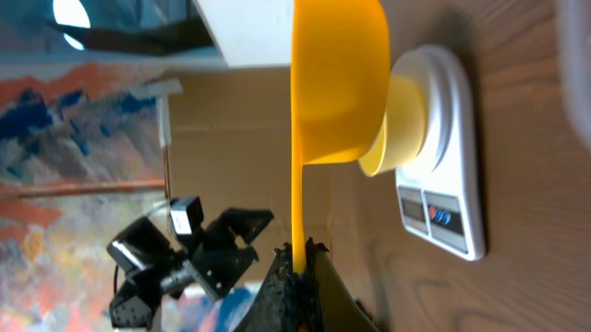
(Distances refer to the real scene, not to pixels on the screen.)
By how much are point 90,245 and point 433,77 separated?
127.5cm

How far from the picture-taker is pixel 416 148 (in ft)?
0.99

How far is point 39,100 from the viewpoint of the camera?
1097 mm

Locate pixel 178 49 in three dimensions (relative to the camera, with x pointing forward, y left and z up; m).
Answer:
(1.109, 0.423, 0.428)

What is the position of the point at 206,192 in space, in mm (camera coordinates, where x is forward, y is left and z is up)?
(1119, 322, -104)

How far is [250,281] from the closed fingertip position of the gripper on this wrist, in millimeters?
1122

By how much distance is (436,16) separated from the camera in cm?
33.5

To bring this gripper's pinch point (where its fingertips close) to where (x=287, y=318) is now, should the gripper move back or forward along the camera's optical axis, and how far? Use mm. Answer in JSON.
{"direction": "back", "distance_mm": 32}

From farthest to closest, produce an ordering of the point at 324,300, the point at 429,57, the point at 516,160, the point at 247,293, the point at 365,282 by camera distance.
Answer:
the point at 247,293 → the point at 365,282 → the point at 429,57 → the point at 516,160 → the point at 324,300

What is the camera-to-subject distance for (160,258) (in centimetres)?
44.0

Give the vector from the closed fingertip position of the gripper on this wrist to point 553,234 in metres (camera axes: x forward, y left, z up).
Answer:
(0.113, -0.183, -0.014)

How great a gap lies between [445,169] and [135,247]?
0.42m

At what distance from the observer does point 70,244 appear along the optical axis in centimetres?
110.9

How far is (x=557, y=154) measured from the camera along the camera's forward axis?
20.1 centimetres

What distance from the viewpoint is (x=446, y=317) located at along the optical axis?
0.35 metres

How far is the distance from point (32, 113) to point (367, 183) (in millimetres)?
1235

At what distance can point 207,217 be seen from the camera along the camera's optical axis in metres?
1.12

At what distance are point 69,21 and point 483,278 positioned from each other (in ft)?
4.65

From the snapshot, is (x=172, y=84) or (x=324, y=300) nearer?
(x=324, y=300)

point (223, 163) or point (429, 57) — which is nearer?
point (429, 57)

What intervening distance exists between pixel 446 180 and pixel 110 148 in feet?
3.83

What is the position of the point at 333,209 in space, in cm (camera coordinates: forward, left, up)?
(103.3, -14.2, -15.7)

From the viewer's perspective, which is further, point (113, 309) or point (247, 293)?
point (247, 293)

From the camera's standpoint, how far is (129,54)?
1101 millimetres

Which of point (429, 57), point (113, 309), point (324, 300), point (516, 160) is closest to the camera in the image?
point (324, 300)

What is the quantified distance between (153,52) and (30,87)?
0.47 metres

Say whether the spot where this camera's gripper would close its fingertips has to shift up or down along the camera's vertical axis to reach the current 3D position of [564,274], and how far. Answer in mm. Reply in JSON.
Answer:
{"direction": "down", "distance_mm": 40}
